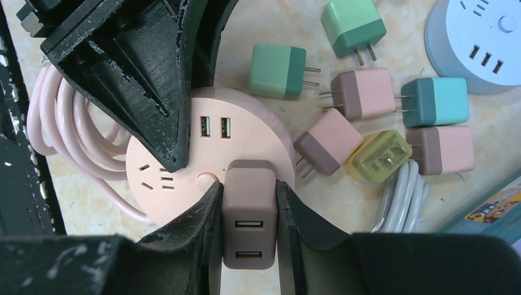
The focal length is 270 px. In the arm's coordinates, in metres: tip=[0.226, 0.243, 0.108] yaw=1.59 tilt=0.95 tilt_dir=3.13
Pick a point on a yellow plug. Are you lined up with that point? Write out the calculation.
Yellow plug: pixel (384, 152)
Where the gripper would land if lowered straight down: (253, 186)
Gap right in the picture ≈ 0.101 m
Gap up in the picture ≈ 0.023 m
Picture right, in the arm's axes = (cos(yaw), sin(yaw)) = (cos(1.59), sin(1.59)) = (-0.019, 1.000)
Picture up, in the arm's axes = (-sin(yaw), cos(yaw)) = (-1.000, -0.019)
Move = gap right * picture right + gap up * picture up = 0.101 * (-0.019, 1.000) + 0.023 * (-1.000, -0.019) = (-0.025, 0.101) m
New position = tip + move = (0.226, 0.243) + (-0.025, 0.101) = (0.201, 0.344) m
Distance to move = sqrt((-0.025)^2 + 0.101^2) = 0.104 m
Lined up (within 0.02 m)? 0.104 >= 0.02, so no
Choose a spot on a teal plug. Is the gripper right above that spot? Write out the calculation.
Teal plug: pixel (435, 96)
Where the gripper would land if lowered straight down: (253, 186)
Gap right in the picture ≈ 0.156 m
Gap up in the picture ≈ 0.071 m
Picture right, in the arm's axes = (cos(yaw), sin(yaw)) = (cos(1.59), sin(1.59)) = (-0.019, 1.000)
Picture up, in the arm's axes = (-sin(yaw), cos(yaw)) = (-1.000, -0.019)
Move = gap right * picture right + gap up * picture up = 0.156 * (-0.019, 1.000) + 0.071 * (-1.000, -0.019) = (-0.074, 0.155) m
New position = tip + move = (0.226, 0.243) + (-0.074, 0.155) = (0.152, 0.398) m
Distance to move = sqrt((-0.074)^2 + 0.155^2) = 0.172 m
Lined up (within 0.02 m)? 0.172 >= 0.02, so no
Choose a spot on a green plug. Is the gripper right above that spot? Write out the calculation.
Green plug: pixel (351, 18)
Where the gripper would land if lowered straight down: (253, 186)
Gap right in the picture ≈ 0.085 m
Gap up in the picture ≈ 0.137 m
Picture right, in the arm's axes = (cos(yaw), sin(yaw)) = (cos(1.59), sin(1.59)) = (-0.019, 1.000)
Picture up, in the arm's axes = (-sin(yaw), cos(yaw)) = (-1.000, -0.019)
Move = gap right * picture right + gap up * picture up = 0.085 * (-0.019, 1.000) + 0.137 * (-1.000, -0.019) = (-0.139, 0.082) m
New position = tip + move = (0.226, 0.243) + (-0.139, 0.082) = (0.087, 0.325) m
Distance to move = sqrt((-0.139)^2 + 0.082^2) = 0.161 m
Lined up (within 0.02 m)? 0.161 >= 0.02, so no
